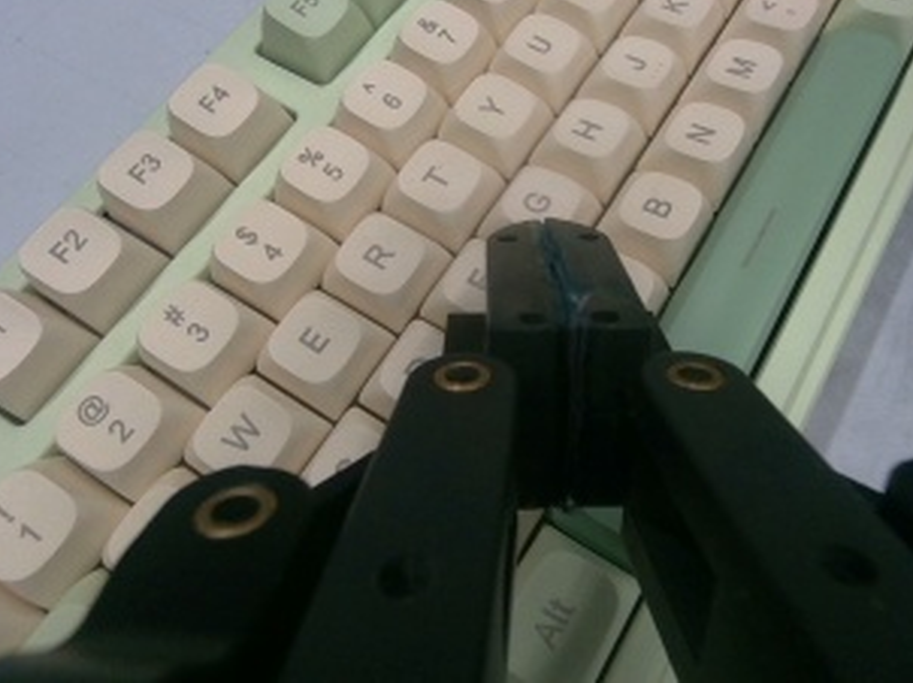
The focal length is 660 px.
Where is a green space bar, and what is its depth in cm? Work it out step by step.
Position in the image: (775, 185)
Opposite edges: (746, 173), (826, 214)
Apparent size = sqrt((826 - 746)^2 + (214 - 173)^2) = 90 px
Physical size ≈ 1.6 cm
Distance = focal length * physical size / apparent size = 660 * 1.6 / 90 = 11.7 cm
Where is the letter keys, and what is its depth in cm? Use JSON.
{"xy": [433, 182], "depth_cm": 12.2}
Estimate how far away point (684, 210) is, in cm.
11.7
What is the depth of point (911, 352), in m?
0.13
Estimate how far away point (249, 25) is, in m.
0.14
